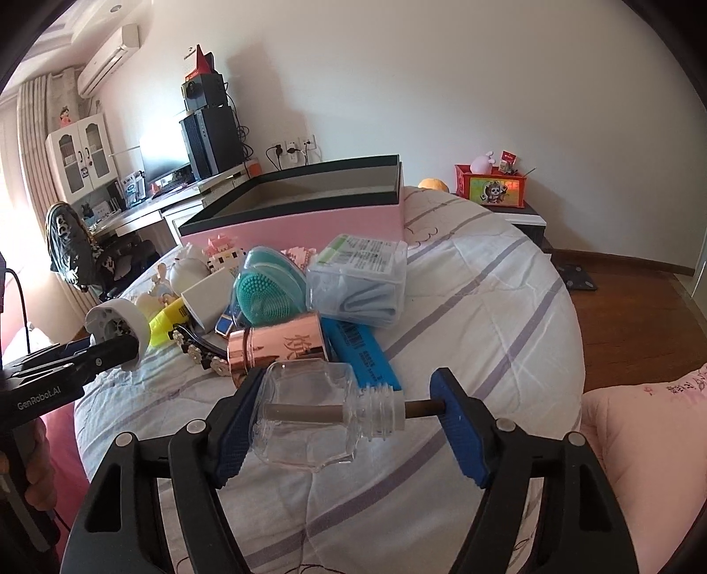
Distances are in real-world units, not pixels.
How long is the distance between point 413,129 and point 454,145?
0.728 feet

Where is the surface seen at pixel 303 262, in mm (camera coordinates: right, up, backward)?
(-38, 34, -231)

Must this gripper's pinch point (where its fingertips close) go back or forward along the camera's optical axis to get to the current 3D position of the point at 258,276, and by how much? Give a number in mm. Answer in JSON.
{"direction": "forward", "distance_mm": 27}

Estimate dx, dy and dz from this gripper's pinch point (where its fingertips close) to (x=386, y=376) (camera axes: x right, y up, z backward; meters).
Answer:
(0.019, -0.003, -0.011)

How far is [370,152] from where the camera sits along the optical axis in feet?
4.163

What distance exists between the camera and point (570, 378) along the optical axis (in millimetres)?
119

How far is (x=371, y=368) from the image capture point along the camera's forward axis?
0.145 meters

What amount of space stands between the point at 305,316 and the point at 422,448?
9.0cm

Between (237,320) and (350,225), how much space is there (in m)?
0.140

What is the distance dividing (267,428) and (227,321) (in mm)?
127

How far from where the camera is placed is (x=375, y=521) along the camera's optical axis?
87 millimetres

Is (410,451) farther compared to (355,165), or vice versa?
(355,165)

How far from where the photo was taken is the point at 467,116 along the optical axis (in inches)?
40.67

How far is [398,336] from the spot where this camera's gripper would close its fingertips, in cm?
5.6

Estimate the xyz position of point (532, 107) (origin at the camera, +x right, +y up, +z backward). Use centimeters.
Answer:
(95.4, 100.9, -88.6)

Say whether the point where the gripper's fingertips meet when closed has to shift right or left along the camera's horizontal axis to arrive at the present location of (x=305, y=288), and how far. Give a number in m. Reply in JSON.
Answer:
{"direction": "left", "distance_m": 0.027}

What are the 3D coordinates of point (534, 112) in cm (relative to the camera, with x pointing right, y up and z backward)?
(96.9, 98.9, -89.6)

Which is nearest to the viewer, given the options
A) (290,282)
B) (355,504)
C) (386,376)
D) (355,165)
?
(355,504)

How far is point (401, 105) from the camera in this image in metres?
1.077

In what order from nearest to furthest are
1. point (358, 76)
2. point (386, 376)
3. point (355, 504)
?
point (355, 504)
point (386, 376)
point (358, 76)

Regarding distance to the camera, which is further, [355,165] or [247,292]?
[355,165]

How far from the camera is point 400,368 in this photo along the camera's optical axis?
152mm

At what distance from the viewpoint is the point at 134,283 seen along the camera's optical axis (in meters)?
0.334

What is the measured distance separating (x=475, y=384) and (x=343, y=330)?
0.085 m

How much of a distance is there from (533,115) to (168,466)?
1674 millimetres

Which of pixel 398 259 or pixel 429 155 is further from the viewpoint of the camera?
pixel 429 155

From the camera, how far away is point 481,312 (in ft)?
0.572
